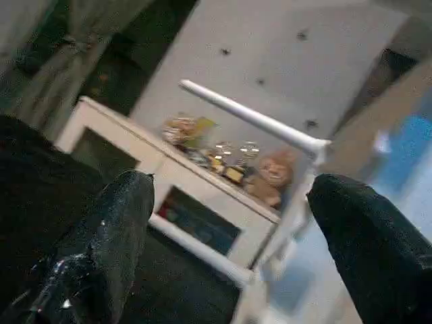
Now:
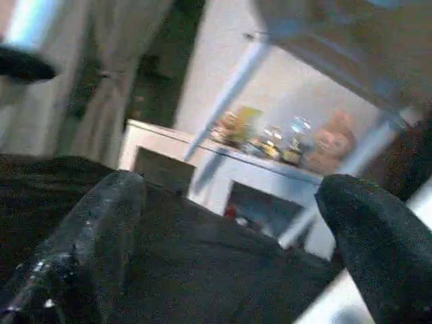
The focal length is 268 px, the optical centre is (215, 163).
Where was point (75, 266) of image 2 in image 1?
on the gripper
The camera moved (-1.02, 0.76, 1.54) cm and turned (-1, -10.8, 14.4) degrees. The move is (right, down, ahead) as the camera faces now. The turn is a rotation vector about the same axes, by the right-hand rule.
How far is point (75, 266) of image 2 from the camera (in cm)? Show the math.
Same point in image 1: it moves with the camera, so can't triangulate
Depth ≈ 5.4 cm
